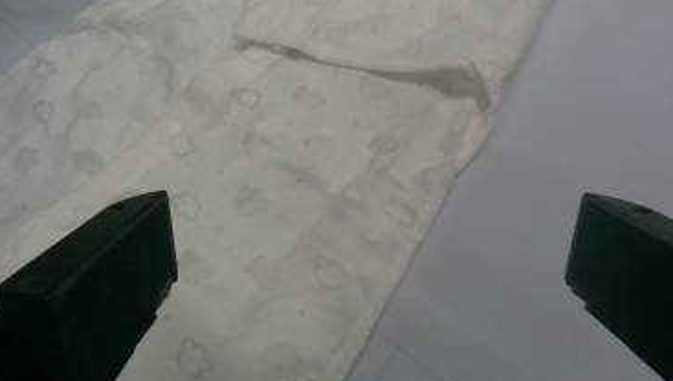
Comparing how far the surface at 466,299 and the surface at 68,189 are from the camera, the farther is the surface at 68,189.
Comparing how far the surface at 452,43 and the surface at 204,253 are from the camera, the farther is the surface at 452,43.
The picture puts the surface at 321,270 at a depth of 18 cm.
